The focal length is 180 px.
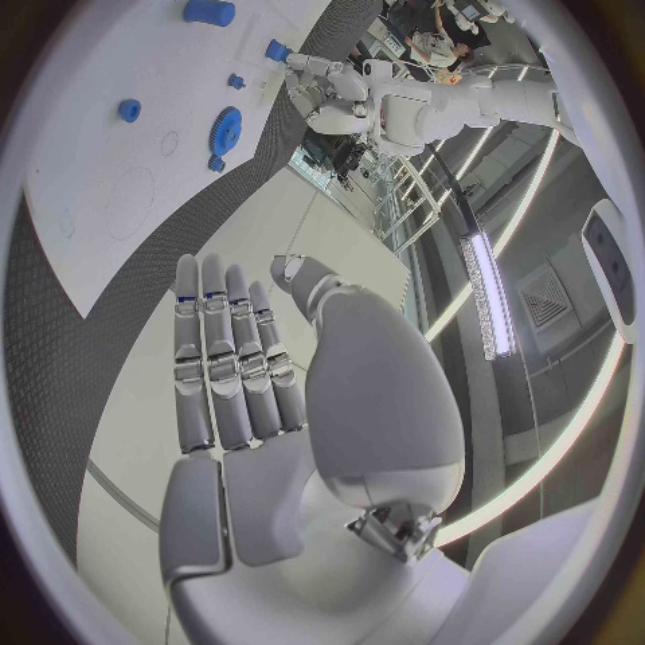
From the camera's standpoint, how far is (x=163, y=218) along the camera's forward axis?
16.1 cm

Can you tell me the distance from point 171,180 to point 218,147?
72mm

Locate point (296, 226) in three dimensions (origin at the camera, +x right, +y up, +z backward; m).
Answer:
(-0.115, 0.450, -1.003)

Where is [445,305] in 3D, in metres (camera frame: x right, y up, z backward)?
(1.563, 0.152, -1.837)

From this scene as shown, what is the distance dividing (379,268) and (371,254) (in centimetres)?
9.4

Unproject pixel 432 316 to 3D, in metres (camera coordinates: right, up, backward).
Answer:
(1.389, 0.048, -1.889)

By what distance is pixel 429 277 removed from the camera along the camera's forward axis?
2.110 meters

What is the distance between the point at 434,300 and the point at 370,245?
1.410 meters

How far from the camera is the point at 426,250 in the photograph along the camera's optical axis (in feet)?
7.437

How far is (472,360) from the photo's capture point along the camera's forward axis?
1416 mm

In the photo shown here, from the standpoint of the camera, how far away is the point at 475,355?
139.3 cm

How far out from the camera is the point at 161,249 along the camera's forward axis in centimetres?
19.1

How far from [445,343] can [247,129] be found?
7.376 feet

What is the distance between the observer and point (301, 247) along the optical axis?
1049 mm

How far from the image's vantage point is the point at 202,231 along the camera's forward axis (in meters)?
0.291

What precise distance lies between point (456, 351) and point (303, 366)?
1.740m

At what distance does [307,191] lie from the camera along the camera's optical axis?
1009 millimetres

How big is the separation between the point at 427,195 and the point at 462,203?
2.043 feet
